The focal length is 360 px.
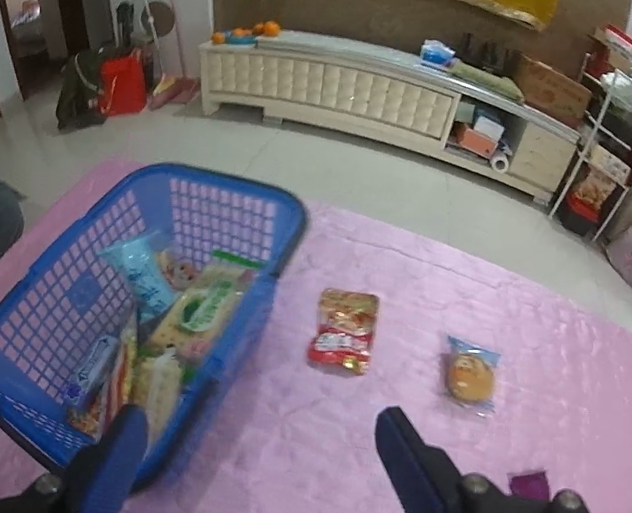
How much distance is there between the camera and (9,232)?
0.557m

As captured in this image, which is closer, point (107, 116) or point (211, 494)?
point (211, 494)

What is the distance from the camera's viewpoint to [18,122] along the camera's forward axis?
166.4 centimetres

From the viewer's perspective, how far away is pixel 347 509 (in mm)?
237

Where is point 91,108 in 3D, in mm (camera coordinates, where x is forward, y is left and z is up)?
(1456, 1069, 800)

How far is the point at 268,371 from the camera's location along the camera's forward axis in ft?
1.033

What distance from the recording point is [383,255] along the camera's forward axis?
44.3 cm

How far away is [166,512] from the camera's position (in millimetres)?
208

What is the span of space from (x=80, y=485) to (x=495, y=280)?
1.606 feet

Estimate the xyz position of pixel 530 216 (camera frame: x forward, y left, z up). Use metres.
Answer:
(1.406, -0.960, 0.214)

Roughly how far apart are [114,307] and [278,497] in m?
0.231

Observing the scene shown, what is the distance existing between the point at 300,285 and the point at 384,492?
0.228 metres

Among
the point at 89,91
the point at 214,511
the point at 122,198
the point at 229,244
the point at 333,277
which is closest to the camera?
the point at 214,511

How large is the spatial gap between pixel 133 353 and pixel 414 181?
1322 mm

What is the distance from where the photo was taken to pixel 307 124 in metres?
1.614

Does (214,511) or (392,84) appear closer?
(214,511)

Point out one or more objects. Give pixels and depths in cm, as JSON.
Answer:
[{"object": "bun", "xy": [470, 375], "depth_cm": 31.6}, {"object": "red packet", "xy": [343, 331], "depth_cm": 35.2}]

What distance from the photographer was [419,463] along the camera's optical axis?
0.079 m
